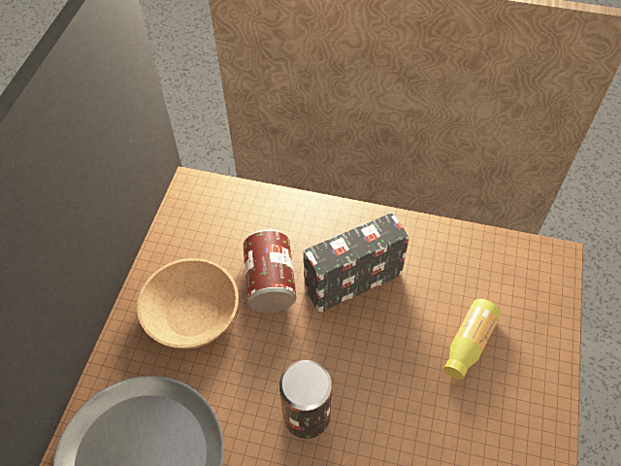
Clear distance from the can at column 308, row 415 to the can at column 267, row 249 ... 132 mm
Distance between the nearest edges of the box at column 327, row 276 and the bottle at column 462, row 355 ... 118 mm
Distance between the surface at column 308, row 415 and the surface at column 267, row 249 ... 272 mm
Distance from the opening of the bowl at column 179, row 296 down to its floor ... 39 mm
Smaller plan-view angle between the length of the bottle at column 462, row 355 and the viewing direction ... 32 degrees
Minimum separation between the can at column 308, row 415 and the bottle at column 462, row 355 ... 172 mm
